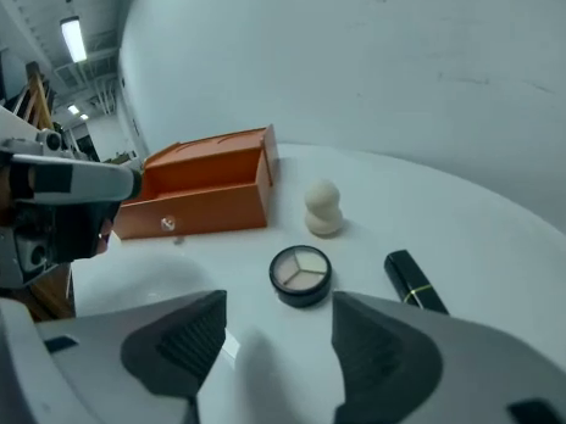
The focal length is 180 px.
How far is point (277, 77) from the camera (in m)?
0.439
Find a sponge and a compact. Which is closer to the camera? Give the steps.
Sponge: pixel (323, 206), depth ~ 16.4 cm
Compact: pixel (299, 275), depth ~ 12.8 cm
Depths: 12.8 < 16.4
Closer: compact
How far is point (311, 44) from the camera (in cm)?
33.5
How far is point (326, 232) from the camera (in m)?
0.176
